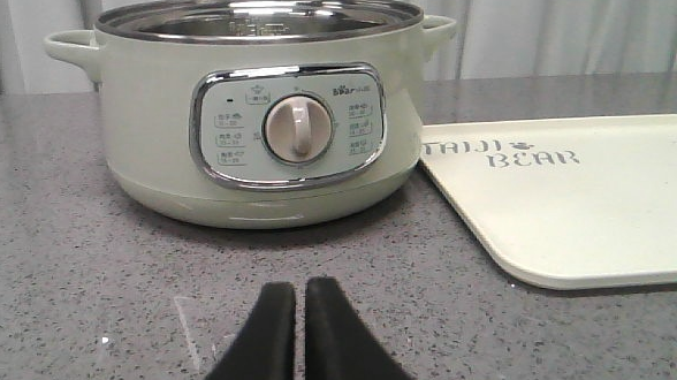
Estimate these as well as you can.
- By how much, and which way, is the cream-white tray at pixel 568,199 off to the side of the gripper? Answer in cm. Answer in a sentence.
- The arm's lateral step to align the jaws with the cream-white tray at pixel 568,199 is 20.5 cm to the right.
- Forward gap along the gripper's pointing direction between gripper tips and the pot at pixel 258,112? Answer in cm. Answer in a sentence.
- Projected onto the approach axis, the distance from the fingertips to the pot at pixel 258,112 comes to 21.4 cm.
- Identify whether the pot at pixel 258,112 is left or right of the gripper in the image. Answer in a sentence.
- In this image, the pot at pixel 258,112 sits on the gripper's left.
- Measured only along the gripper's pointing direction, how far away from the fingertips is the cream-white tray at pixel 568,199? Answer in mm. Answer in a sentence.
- The remaining forward travel before the fingers are even with the cream-white tray at pixel 568,199 is 280 mm.
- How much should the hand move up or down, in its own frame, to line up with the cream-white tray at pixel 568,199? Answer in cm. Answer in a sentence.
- The up/down move of the end effector in its own frame that lines it up with the cream-white tray at pixel 568,199 is 10.0 cm down.
